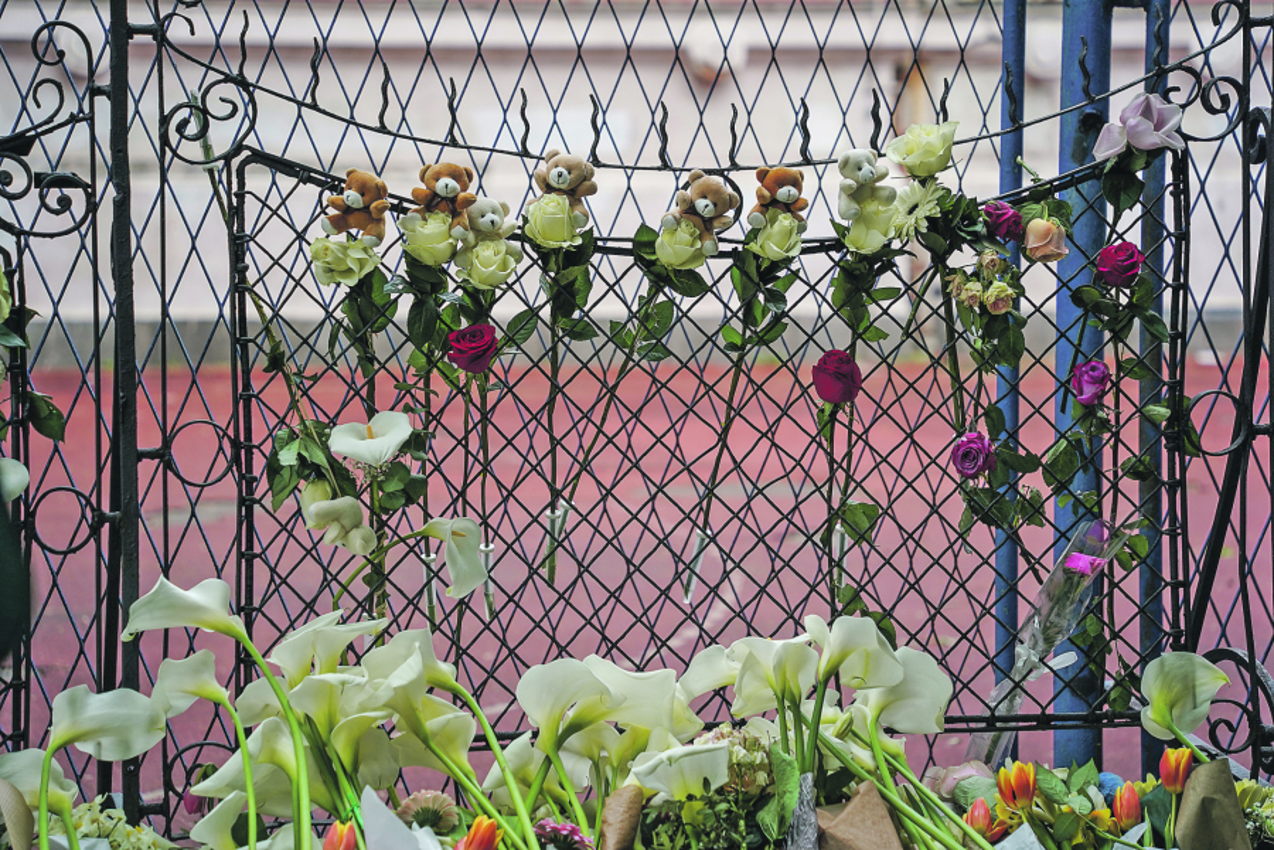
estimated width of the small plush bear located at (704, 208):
8 centimeters
